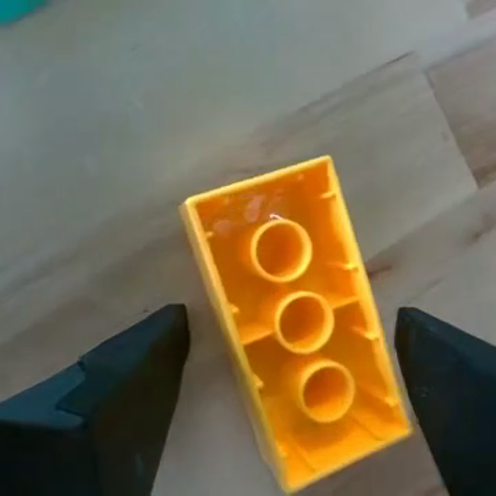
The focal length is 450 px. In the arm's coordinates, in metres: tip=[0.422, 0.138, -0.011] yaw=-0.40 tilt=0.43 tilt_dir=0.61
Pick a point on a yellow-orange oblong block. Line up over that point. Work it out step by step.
Yellow-orange oblong block: at (298, 338)
Spot straight below the gripper: (297, 330)
Error right in the image ~ -0.004 m
Error up in the image ~ 0.000 m
Image right, in the arm's axes = (cos(yaw), sin(yaw)) = (cos(-0.40), sin(-0.40)) = (0.921, -0.389)
Image up, in the arm's axes = (-sin(yaw), cos(yaw)) = (0.389, 0.921)
Move = error right * image right + error up * image up = -0.004 * (0.921, -0.389) + 0.000 * (0.389, 0.921) = (-0.004, 0.002) m
Goal = tip + move = (0.422, 0.138) + (-0.004, 0.002) = (0.418, 0.140) m
Length of the move = sqrt((-0.004)**2 + 0.002**2) = 0.004 m
Lined up before the move (within 0.02 m)? 0.004 < 0.02, so yes
